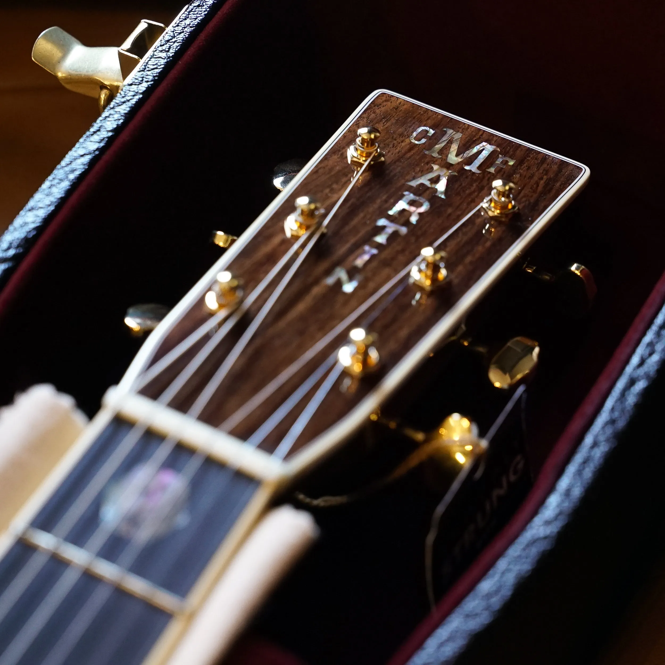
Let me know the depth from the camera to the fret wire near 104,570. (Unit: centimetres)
29
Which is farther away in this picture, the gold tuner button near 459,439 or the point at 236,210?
point at 236,210
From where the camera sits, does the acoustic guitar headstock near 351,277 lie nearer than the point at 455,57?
yes
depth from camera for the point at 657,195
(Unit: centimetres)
45
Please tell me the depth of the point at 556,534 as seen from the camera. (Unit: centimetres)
29
